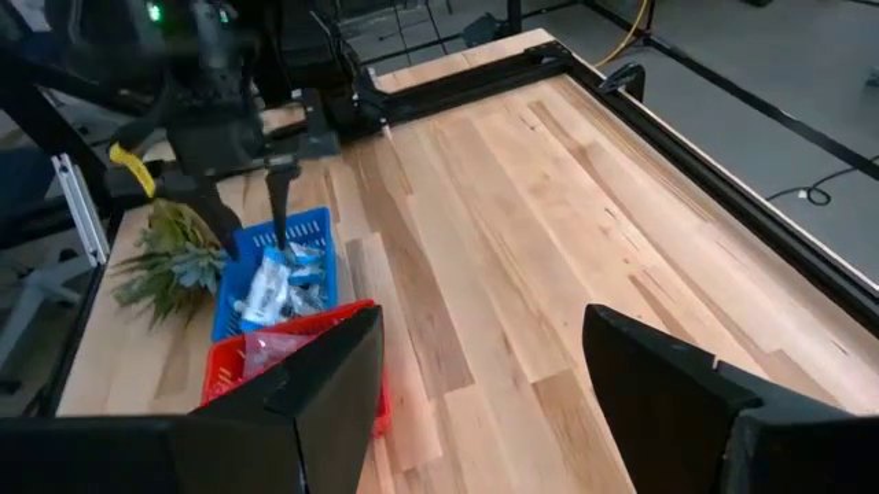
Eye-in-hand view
How far is the blue basket at (309, 232) from the end effector fingertips, in mm? Return JSON. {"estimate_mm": 441}
How far is the red basket at (227, 350) from the end effector fingertips, in mm? Return JSON. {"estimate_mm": 359}
